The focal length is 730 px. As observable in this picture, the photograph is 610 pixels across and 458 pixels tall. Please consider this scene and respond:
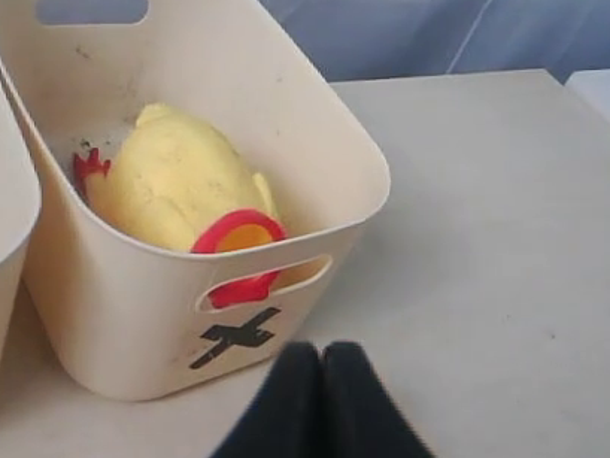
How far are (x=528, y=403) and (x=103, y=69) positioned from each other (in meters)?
0.380

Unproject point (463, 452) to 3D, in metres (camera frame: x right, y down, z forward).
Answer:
(0.100, 0.141, 0.473)

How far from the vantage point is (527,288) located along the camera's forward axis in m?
0.606

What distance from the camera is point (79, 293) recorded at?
0.354m

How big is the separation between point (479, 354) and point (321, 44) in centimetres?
44.9

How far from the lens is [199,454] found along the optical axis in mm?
412

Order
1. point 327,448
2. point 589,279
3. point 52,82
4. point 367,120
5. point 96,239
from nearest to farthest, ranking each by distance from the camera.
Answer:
point 327,448, point 96,239, point 52,82, point 589,279, point 367,120

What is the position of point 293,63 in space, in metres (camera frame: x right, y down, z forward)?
(-0.008, -0.105, 0.460)

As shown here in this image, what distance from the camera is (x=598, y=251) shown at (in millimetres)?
678

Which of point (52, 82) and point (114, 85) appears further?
point (114, 85)

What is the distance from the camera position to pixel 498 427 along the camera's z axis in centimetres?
49.6

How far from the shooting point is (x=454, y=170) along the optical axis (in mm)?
689

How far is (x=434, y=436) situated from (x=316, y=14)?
1.649 feet

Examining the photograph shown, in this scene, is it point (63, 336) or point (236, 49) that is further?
point (236, 49)

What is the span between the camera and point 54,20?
51.1 cm

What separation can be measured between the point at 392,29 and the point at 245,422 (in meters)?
0.841

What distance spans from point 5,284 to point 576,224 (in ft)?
1.804

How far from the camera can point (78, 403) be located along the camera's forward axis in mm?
409

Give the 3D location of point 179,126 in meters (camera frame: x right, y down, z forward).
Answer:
(-0.068, -0.056, 0.400)

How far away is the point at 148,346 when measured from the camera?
1.206 feet

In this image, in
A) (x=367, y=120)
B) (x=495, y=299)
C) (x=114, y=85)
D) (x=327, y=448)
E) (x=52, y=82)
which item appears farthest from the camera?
(x=367, y=120)

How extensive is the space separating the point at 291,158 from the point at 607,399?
29.8cm

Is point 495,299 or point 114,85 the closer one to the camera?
point 114,85
